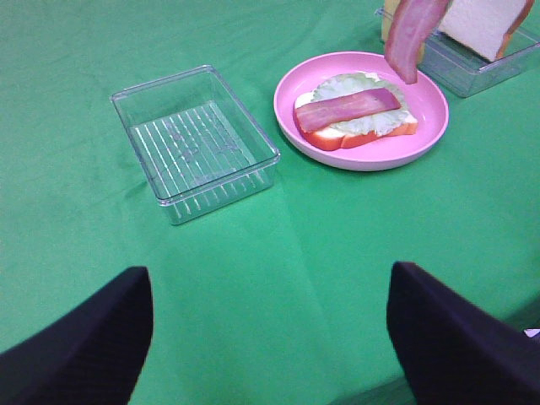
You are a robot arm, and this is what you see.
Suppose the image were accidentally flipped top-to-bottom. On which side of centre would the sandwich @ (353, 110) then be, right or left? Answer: right
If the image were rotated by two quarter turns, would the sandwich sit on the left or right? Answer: left
